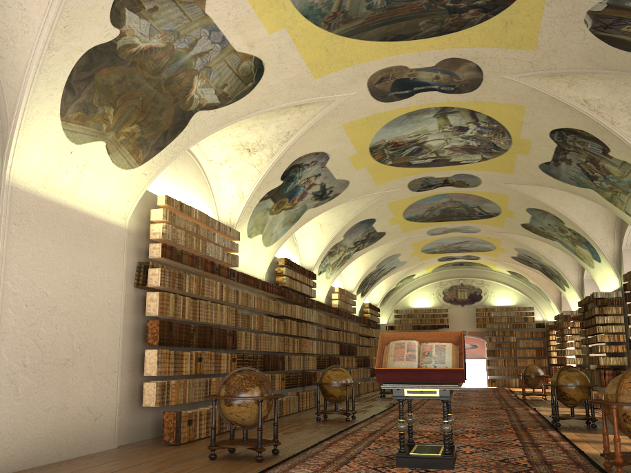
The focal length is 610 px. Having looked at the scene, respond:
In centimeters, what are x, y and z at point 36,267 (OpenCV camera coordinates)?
(-420, 46, 912)

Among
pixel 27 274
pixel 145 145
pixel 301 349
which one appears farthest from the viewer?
pixel 301 349

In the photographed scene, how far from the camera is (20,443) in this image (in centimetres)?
855

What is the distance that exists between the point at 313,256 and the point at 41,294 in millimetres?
14726

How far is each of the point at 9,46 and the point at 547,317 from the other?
35.2m

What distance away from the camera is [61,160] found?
959 centimetres

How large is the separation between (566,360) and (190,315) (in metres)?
20.7

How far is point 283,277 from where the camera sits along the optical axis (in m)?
19.4

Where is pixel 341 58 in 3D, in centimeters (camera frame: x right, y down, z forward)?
(50, -346, 1205)

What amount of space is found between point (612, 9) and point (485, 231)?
18890 millimetres

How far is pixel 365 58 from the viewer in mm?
12193

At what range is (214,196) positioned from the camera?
15.9 meters

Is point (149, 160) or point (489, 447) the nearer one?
point (489, 447)

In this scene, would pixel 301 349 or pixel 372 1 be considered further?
pixel 301 349

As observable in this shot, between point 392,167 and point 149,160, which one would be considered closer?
point 149,160

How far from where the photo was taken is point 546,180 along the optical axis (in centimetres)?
1843

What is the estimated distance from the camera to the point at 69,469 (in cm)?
859

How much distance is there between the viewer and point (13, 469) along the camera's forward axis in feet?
27.5

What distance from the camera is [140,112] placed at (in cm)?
1054

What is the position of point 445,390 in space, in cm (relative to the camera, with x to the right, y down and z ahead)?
(185, 220, 870)

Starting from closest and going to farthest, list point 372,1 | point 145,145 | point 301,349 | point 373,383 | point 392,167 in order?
point 372,1 < point 145,145 < point 392,167 < point 301,349 < point 373,383

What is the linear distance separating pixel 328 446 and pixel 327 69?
7243 millimetres

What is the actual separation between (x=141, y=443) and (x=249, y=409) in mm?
3237
